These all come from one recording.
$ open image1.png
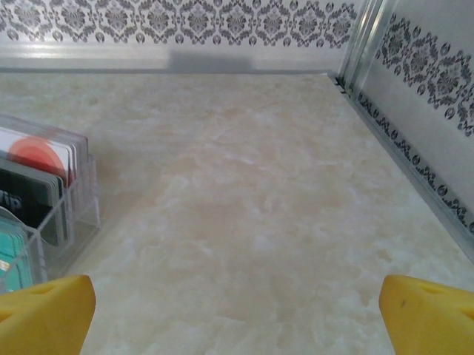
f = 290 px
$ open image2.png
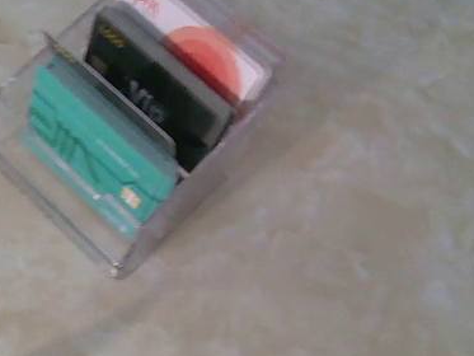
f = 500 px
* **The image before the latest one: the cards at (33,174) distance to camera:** 7.9 in.
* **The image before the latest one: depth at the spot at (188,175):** 12.1 in.
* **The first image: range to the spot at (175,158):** 12.7 in.
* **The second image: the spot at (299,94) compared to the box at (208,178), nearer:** The box at (208,178).
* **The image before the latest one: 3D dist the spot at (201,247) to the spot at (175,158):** 4.6 in.
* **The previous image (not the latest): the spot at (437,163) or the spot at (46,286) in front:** The spot at (46,286).
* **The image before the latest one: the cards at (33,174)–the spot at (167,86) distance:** 10.8 in.
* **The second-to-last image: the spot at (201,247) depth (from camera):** 9.7 in.
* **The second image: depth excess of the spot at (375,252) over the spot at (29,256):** 1.8 in.
